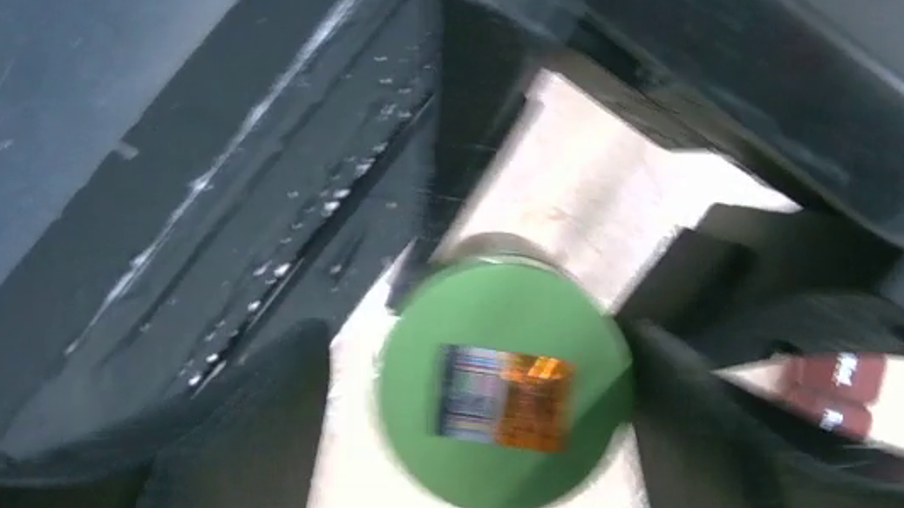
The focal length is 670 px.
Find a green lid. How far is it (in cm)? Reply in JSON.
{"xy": [456, 391], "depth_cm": 12.8}
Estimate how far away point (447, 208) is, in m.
0.146
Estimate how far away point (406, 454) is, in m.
0.130
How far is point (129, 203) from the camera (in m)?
0.343
